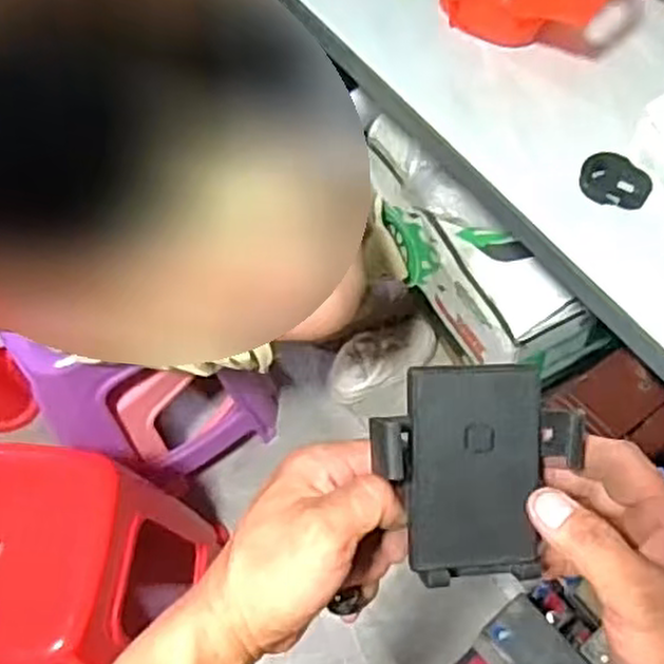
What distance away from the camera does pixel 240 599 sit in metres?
0.360

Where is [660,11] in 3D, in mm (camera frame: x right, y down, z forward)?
(417, -405, 1005)

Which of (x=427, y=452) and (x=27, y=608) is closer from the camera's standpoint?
(x=427, y=452)

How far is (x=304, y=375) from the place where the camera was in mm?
1612

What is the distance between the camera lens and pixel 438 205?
1.237 meters

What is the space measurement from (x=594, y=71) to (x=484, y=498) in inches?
29.90

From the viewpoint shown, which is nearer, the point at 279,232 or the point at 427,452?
the point at 427,452

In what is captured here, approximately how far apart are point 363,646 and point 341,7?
3.287ft

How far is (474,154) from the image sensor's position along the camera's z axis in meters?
0.914

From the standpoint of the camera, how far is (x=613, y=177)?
2.831ft

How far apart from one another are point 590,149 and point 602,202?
0.080 m

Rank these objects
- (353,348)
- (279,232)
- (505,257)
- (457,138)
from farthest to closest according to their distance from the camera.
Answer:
(353,348) → (279,232) → (505,257) → (457,138)

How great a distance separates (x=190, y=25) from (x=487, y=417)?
3.086ft

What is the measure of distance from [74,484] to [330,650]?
0.568 meters

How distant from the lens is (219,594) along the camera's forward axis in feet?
1.191

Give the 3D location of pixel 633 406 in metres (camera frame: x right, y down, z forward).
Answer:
(0.361, 0.089, 0.912)

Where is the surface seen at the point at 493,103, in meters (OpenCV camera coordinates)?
(0.194, -0.270, 0.955)

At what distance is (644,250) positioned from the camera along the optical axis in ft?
2.758

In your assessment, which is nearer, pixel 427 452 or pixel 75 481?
pixel 427 452

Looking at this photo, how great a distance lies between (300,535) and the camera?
0.355 metres

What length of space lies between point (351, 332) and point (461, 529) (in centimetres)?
125.0

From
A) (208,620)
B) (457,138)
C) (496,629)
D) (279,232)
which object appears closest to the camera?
(208,620)

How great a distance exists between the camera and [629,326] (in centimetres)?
81.5
